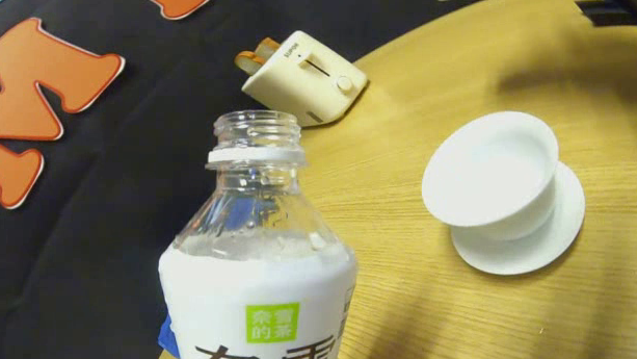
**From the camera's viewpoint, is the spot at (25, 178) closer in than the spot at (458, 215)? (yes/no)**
no

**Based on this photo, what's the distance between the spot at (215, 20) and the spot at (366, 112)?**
Roughly 0.338 m in a straight line.

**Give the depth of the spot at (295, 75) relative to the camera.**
The spot at (295, 75) sits about 0.502 m away.

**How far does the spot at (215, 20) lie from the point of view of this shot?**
Its depth is about 0.545 m.

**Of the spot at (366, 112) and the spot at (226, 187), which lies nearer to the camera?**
That's the spot at (226, 187).

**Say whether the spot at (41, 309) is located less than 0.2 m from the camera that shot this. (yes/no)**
no

